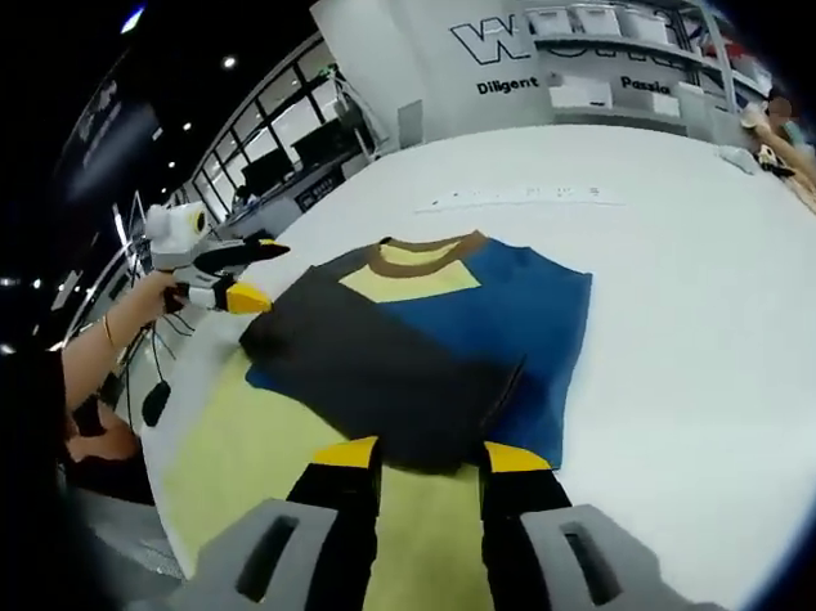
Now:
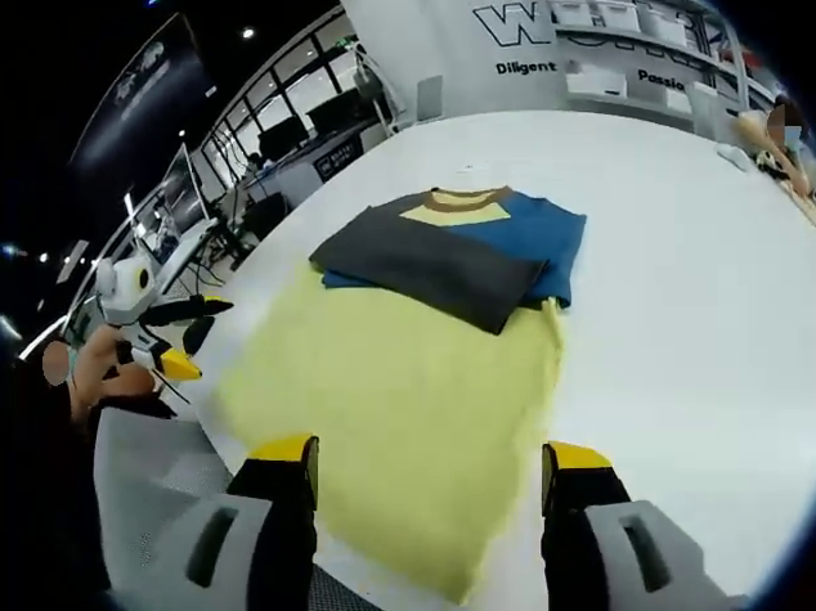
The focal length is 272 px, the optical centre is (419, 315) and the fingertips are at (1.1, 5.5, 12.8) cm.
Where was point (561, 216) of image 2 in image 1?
[554, 276]
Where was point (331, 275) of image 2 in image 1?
[255, 371]
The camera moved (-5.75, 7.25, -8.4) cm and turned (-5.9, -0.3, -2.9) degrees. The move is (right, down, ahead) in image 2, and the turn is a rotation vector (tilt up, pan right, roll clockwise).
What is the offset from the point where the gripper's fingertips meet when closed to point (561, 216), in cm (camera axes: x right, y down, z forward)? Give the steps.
Match in image 1: (554, 276)
Lens distortion: too large to triangulate
Depth by eye ≈ 26.4 cm
Right of the camera ≈ 16.2 cm
Down from the camera ≈ -11.3 cm
From the fingertips = (right, down, depth) - fingertips = (16.2, -11.3, 26.4) - (1.1, 5.5, 12.8) = (15.1, -16.8, 13.6) cm
Between the fingers? no
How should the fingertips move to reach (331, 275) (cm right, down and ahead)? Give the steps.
Match in image 1: (255, 371)
Lens distortion: too large to triangulate
Depth by eye ≈ 33.1 cm
Right of the camera ≈ -11.2 cm
Down from the camera ≈ -5.1 cm
From the fingertips = (right, down, depth) - fingertips = (-11.2, -5.1, 33.1) - (1.1, 5.5, 12.8) = (-12.3, -10.6, 20.3) cm
Between the fingers? no
